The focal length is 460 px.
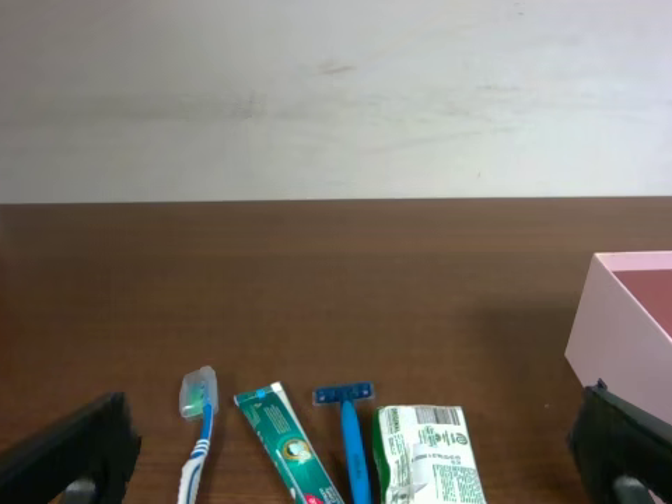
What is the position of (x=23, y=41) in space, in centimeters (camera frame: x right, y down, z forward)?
(-36.4, -24.6, 54.4)

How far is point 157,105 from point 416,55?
322 mm

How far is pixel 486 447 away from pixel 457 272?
206 millimetres

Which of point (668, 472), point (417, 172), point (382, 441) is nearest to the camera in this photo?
point (668, 472)

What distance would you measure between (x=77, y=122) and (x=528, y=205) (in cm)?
59.0

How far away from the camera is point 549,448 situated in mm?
276

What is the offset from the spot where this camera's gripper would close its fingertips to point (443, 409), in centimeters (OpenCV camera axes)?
(6.1, 6.2, 17.7)

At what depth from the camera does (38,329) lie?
407mm

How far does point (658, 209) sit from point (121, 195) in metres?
0.72

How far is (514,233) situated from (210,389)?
1.242 feet

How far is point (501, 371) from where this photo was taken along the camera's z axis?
1.098 ft

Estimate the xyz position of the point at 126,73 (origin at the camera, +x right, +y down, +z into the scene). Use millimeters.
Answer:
(-250, -214, 555)

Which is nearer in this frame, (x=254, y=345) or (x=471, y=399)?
(x=471, y=399)

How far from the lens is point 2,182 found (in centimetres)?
64.1

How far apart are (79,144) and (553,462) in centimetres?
63.5

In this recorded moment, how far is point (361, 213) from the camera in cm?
58.5

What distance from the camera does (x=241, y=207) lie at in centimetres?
61.4

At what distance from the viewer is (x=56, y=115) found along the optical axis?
58.8 cm

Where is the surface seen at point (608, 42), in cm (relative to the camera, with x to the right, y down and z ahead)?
(31.4, -24.1, 50.4)

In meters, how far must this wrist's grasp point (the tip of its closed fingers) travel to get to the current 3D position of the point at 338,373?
0.26

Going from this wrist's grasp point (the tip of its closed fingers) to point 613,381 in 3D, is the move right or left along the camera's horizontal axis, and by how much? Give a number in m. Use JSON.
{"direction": "right", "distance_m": 0.171}

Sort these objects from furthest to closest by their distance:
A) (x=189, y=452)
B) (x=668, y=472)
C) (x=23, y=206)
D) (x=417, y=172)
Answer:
(x=23, y=206) → (x=417, y=172) → (x=189, y=452) → (x=668, y=472)

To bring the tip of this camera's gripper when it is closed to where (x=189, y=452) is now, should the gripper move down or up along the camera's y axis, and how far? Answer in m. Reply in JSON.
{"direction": "down", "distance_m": 0.093}

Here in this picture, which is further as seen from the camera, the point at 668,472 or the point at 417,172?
the point at 417,172

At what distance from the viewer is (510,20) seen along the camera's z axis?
499 millimetres

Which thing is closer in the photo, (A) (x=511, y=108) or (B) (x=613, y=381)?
(B) (x=613, y=381)

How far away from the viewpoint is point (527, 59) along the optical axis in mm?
518
